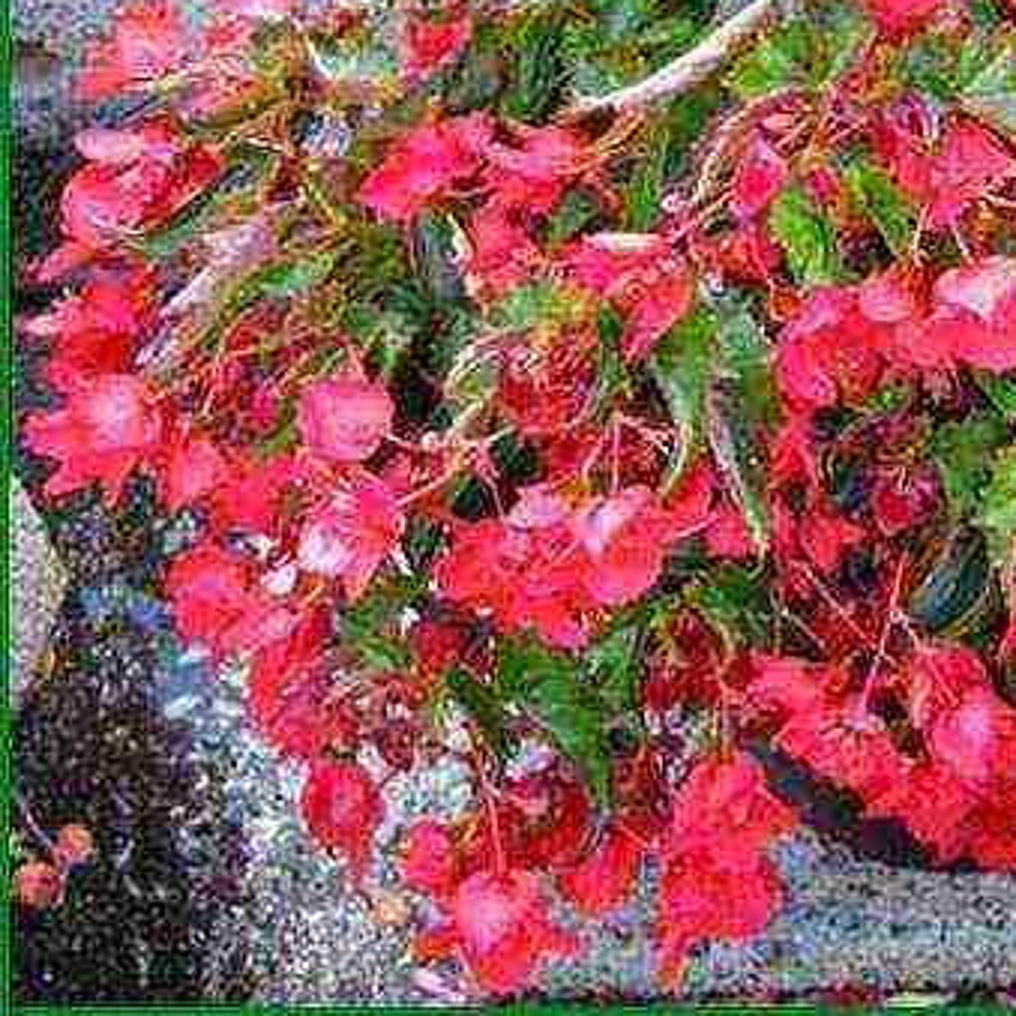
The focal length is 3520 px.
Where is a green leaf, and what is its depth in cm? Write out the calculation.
Pixel: (741, 412)
Endpoints: (732, 301), (756, 549)
Size in pixels = √((756 − 732)² + (549 − 301)²) = 249 px
Real size ≈ 8.8 cm
Depth = focal length × real size ÷ size in pixels = 3520 × 8.8 ÷ 249 = 124.4 cm
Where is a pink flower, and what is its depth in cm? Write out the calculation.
Pixel: (97, 433)
Endpoints: (46, 484), (151, 403)
Size in pixels = √((151 − 46)² + (484 − 403)²) = 133 px
Real size ≈ 4.9 cm
Depth = focal length × real size ÷ size in pixels = 3520 × 4.9 ÷ 133 = 129.7 cm
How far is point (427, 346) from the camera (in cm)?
138.7
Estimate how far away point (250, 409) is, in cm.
139.0
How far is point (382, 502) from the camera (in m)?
1.244
